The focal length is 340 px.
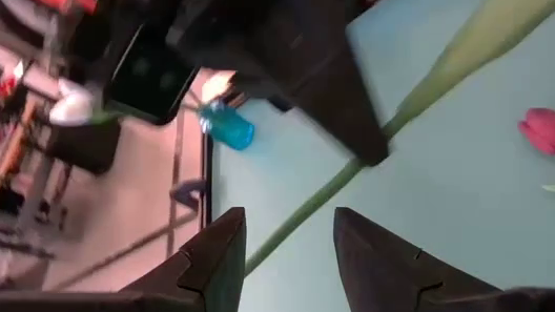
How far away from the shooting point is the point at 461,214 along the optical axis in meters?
0.35

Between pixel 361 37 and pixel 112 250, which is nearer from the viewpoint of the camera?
pixel 361 37

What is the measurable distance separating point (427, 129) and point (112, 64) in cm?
36.9

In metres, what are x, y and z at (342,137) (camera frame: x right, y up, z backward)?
(0.019, 0.006, -0.104)

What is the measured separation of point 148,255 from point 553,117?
7.956 ft

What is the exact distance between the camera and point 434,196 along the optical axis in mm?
375

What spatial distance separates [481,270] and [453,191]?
8.3 centimetres

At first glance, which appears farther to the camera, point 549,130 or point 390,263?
point 549,130

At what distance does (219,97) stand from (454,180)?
1.681 ft

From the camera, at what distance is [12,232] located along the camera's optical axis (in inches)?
118.93

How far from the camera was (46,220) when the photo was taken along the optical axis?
10.638 feet

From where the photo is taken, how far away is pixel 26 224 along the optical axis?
302.1cm

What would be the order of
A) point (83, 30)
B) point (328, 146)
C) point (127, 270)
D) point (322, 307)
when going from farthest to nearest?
point (127, 270) > point (328, 146) > point (322, 307) > point (83, 30)

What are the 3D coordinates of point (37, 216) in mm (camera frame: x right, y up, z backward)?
(-2317, -587, -3141)

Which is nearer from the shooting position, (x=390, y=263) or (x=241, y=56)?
(x=390, y=263)

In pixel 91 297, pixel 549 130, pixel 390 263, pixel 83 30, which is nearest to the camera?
pixel 91 297

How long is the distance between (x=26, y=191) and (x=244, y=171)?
3395 millimetres

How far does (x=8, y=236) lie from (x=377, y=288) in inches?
156.75

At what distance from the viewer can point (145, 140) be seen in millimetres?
3259

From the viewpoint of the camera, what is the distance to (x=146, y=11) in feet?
0.44

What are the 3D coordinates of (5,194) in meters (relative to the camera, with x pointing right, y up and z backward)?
(-2.481, -0.354, -2.961)

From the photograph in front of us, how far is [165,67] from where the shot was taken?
0.15 meters

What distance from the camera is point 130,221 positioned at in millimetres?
2732
